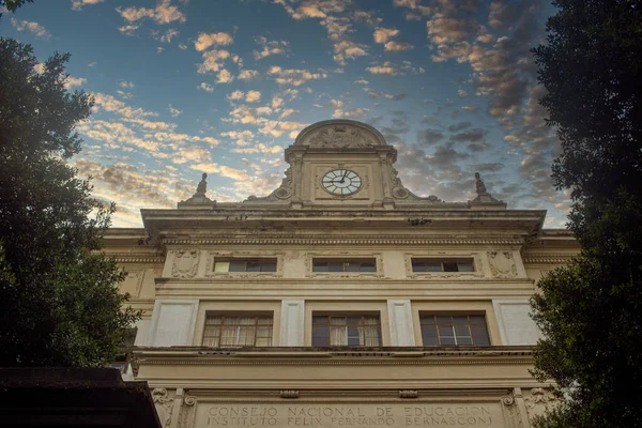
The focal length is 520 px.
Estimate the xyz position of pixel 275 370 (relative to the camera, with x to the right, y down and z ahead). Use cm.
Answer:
(-145, 501, 1662)

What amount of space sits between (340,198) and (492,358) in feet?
28.1

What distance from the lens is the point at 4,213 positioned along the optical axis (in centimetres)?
1152

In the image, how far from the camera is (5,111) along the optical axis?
38.9 feet

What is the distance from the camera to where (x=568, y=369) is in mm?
10984

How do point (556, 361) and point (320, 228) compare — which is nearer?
point (556, 361)

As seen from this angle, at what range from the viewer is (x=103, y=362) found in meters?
12.9

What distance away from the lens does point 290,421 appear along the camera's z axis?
51.3 feet

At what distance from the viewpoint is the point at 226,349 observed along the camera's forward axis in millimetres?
16766

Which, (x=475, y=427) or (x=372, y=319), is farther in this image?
(x=372, y=319)

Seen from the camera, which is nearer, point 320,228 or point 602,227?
point 602,227

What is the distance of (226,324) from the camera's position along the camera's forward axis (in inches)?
722

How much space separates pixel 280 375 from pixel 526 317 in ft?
28.6

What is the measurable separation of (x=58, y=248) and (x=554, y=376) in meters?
12.2

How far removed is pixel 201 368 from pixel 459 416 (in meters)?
8.17

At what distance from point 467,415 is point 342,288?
5.84m

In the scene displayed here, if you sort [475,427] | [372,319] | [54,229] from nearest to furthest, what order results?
[54,229], [475,427], [372,319]

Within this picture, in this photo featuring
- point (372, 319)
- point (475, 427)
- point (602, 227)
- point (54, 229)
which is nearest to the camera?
point (602, 227)

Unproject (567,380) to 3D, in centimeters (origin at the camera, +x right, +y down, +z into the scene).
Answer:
(569, 384, 1201)

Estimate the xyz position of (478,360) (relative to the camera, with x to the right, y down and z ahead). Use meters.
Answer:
(5.10, 4.72, 16.83)

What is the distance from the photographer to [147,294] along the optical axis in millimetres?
19391

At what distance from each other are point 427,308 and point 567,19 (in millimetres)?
10169

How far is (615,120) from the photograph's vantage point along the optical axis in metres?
11.6
